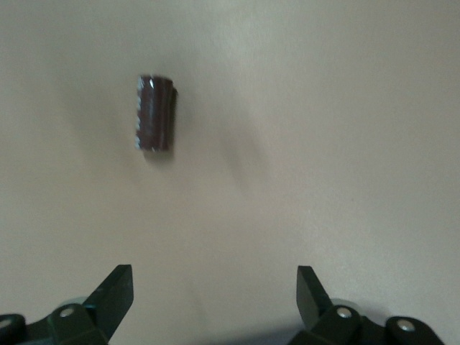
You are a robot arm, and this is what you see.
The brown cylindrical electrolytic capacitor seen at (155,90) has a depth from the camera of 22.8 centimetres.
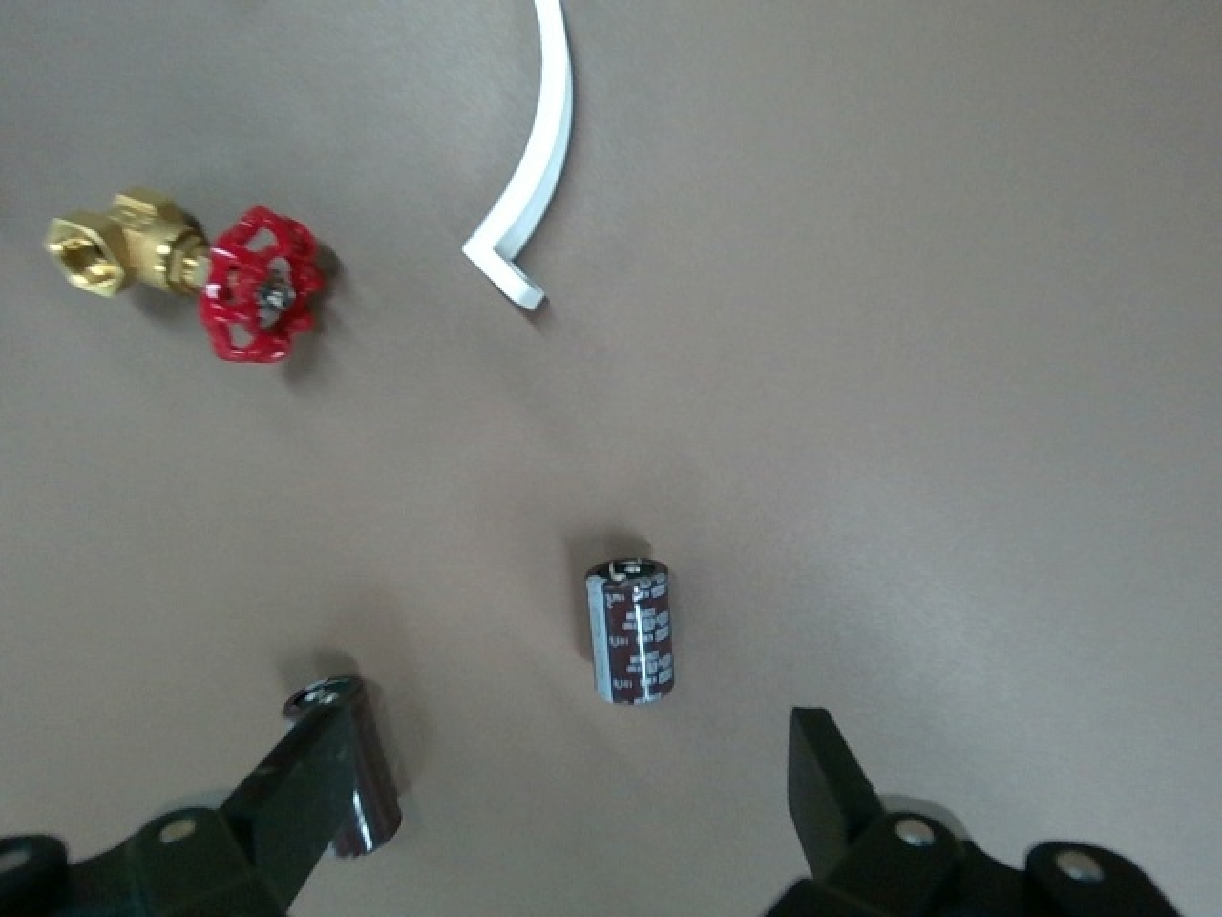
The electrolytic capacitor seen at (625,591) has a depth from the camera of 25.7 centimetres.
